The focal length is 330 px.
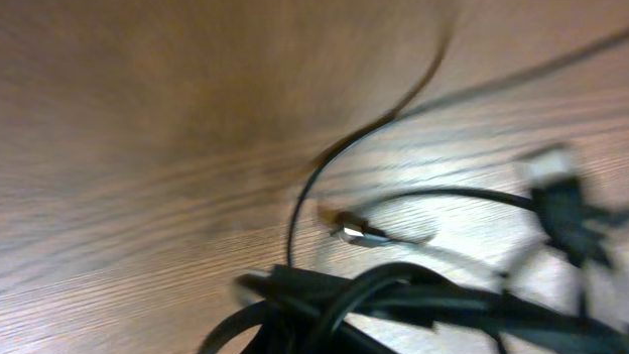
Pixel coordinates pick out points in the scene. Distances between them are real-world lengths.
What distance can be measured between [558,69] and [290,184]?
163mm

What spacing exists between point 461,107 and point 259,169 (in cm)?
10.9

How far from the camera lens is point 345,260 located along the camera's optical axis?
0.592 feet

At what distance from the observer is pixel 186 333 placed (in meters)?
0.165

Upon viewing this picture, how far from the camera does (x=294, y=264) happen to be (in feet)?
0.561

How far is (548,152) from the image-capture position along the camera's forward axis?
0.201 m

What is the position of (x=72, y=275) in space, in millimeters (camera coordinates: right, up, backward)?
(-104, -42, -138)

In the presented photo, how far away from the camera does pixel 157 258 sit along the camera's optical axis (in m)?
0.147

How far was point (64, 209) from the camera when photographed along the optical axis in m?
0.129

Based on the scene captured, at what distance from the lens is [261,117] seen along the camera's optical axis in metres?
0.141

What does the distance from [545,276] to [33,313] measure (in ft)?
1.025

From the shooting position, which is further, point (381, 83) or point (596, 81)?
point (596, 81)

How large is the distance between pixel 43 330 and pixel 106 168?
8.1 cm

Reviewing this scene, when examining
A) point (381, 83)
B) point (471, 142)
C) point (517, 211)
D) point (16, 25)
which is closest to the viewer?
point (16, 25)

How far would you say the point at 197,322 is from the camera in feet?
0.540

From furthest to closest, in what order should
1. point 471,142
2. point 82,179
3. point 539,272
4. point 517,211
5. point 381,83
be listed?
point 539,272 > point 517,211 > point 471,142 > point 381,83 > point 82,179

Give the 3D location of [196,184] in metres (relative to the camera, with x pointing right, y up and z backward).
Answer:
(-0.051, -0.003, -0.142)

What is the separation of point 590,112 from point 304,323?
0.751 ft

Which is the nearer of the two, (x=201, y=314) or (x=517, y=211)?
(x=201, y=314)

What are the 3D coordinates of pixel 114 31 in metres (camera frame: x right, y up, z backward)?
(-0.071, 0.052, -0.115)

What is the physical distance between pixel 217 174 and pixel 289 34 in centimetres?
6.6

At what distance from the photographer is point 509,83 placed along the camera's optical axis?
6.88 inches

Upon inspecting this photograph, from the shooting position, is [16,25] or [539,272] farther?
[539,272]
